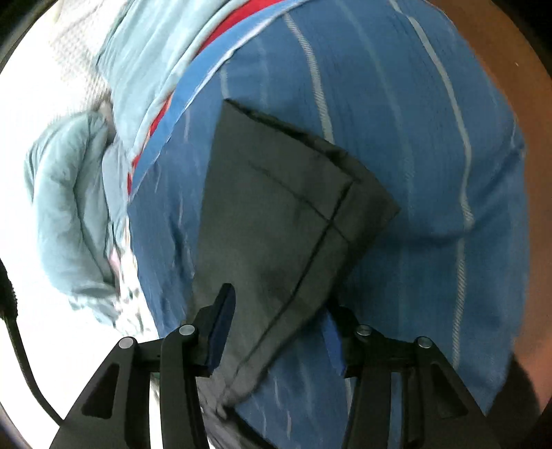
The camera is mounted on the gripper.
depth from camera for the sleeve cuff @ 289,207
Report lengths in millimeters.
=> 115 millimeters
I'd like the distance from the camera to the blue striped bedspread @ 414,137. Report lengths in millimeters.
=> 92 millimeters
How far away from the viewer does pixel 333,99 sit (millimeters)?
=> 112 millimeters
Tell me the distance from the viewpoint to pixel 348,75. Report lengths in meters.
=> 0.101 meters
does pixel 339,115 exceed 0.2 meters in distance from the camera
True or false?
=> false
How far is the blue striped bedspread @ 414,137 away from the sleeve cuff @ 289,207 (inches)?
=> 3.4 inches
